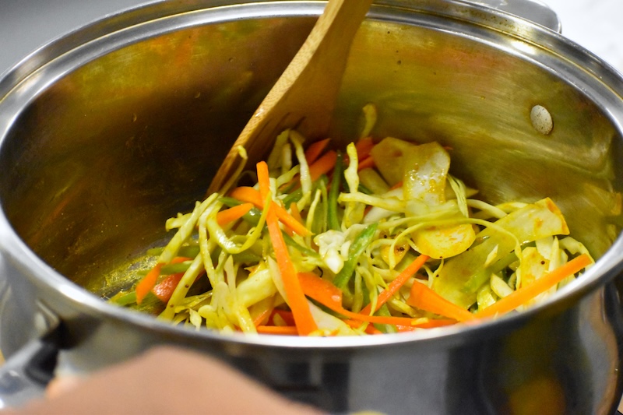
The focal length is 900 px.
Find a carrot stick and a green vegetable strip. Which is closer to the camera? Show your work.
Carrot stick: pixel (285, 262), depth ≈ 31.6 cm
Green vegetable strip: pixel (335, 194), depth ≈ 35.8 cm
Comparison: 31.6 < 35.8
Closer: carrot stick
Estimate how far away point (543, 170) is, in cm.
35.2
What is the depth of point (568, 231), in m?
0.339
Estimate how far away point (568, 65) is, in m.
0.329
